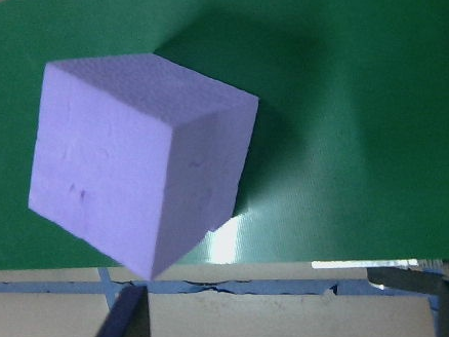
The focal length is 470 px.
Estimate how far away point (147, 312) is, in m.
0.145
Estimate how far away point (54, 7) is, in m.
0.239
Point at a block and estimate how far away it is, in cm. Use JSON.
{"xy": [145, 137], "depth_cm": 14.9}
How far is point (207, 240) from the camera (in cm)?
22.2
